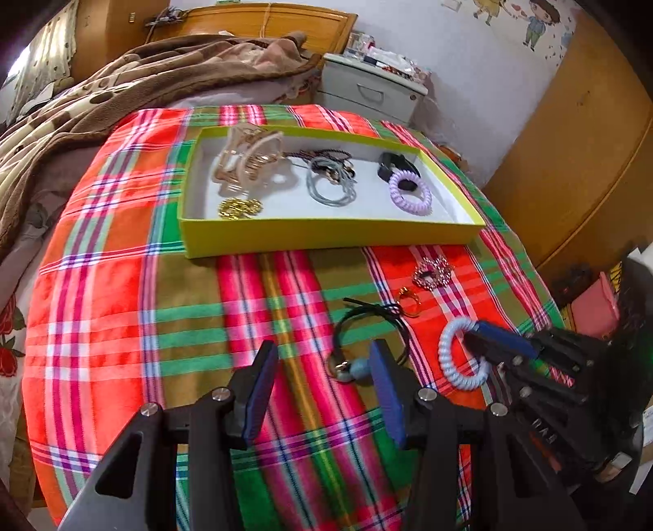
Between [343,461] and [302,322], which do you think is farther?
[302,322]

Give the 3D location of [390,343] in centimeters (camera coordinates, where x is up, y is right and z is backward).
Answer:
(-4.1, 4.4, -15.7)

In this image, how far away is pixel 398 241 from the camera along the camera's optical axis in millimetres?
203

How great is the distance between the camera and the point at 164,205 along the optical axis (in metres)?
0.171

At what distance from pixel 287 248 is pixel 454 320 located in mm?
133

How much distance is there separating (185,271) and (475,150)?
4.988 feet

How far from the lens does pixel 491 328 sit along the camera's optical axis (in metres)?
0.155

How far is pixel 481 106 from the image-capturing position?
2.913 feet

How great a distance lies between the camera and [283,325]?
0.146 m

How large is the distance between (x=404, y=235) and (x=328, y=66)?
0.882m

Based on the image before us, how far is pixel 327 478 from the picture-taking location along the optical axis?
0.100m

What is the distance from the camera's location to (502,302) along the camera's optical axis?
217 millimetres

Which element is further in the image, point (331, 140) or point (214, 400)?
point (331, 140)

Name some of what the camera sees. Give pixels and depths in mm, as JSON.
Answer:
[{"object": "cloth", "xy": [122, 306], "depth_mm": 118}]

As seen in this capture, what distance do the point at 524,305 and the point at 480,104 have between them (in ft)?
4.286

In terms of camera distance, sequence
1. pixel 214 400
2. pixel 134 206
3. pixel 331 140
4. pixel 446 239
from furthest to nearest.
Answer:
pixel 331 140, pixel 446 239, pixel 134 206, pixel 214 400

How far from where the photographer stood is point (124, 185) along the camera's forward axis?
17.1 cm

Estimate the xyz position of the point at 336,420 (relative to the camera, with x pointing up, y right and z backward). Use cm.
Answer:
(-7.5, 0.7, -12.1)
